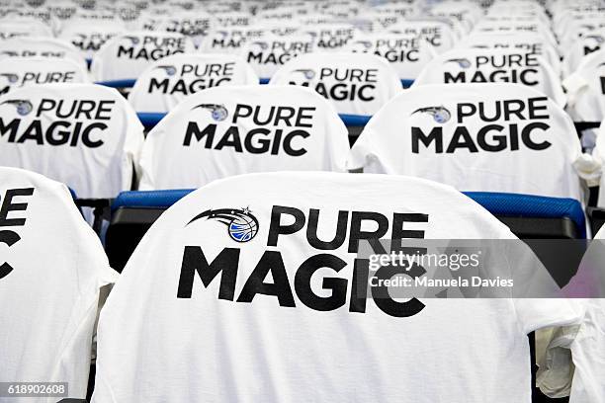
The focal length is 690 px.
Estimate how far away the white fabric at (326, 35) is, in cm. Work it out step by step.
Edges: (301, 33), (359, 30)
True size: about 40.8 cm
Apparent size = sqrt((359 - 301)^2 + (33 - 30)^2) = 58 px
Depth = focal length * true size / apparent size = 690 * 40.8 / 58 = 485.4 cm
